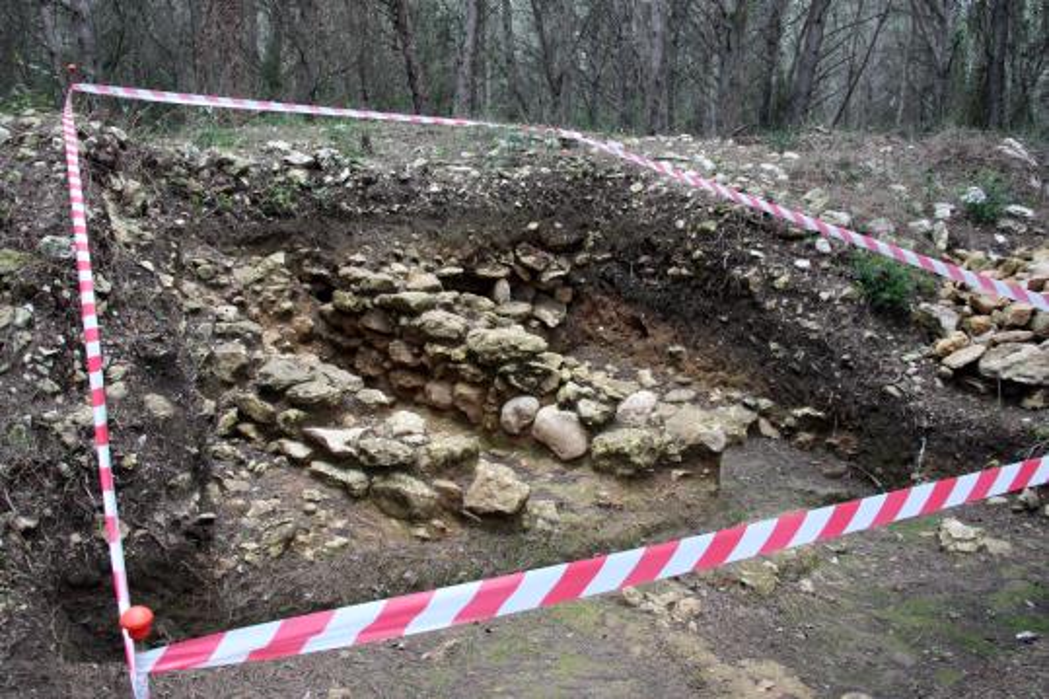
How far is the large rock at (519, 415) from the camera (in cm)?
496.5
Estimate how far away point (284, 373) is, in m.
4.61
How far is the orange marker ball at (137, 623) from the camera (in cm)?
191.8
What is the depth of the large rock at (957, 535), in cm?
439.8
